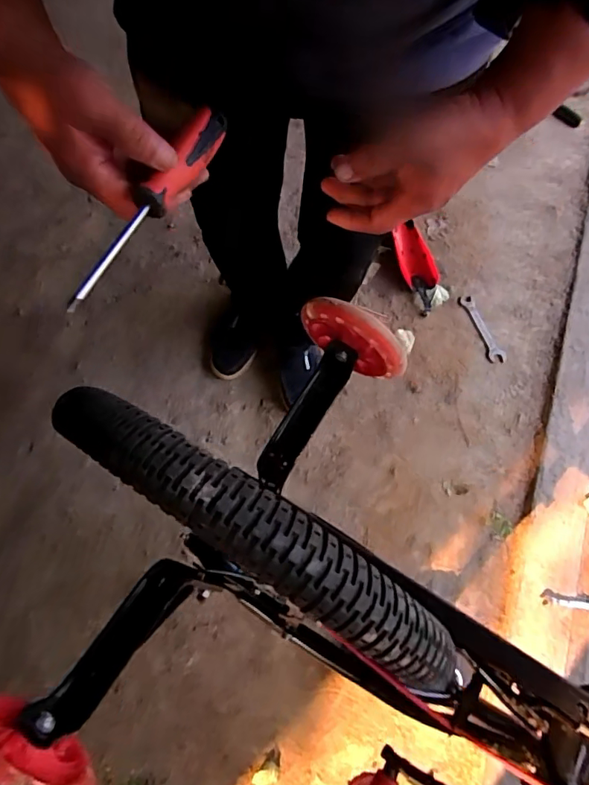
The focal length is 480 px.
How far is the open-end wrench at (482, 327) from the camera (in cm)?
116.6
